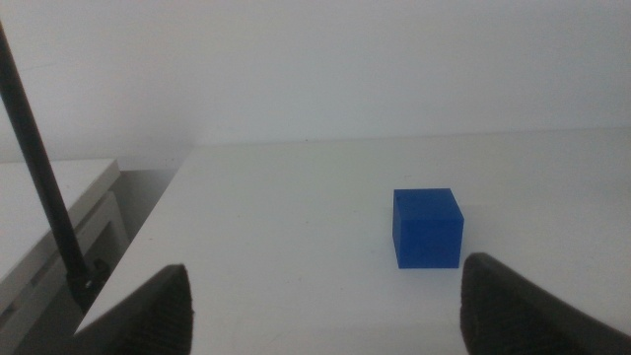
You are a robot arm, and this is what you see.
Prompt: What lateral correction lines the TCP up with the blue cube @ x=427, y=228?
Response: right: 88 millimeters

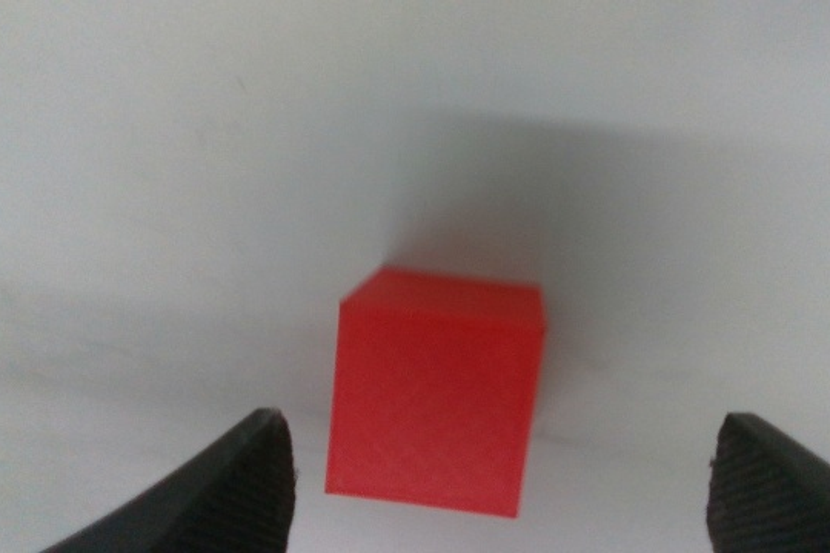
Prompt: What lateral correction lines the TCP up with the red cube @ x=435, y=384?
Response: left: 13 millimeters

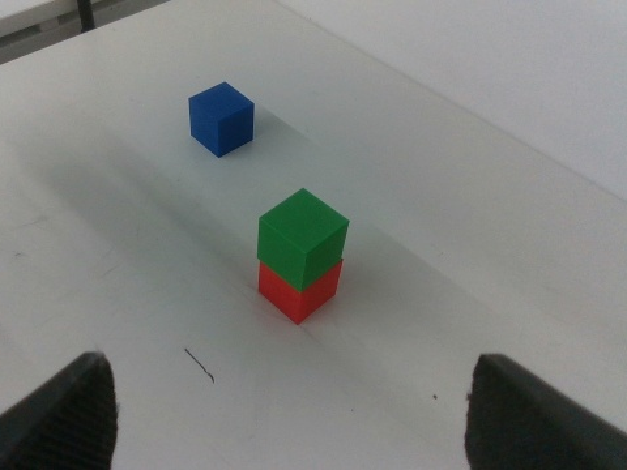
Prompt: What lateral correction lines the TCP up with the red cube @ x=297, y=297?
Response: right: 20 millimeters

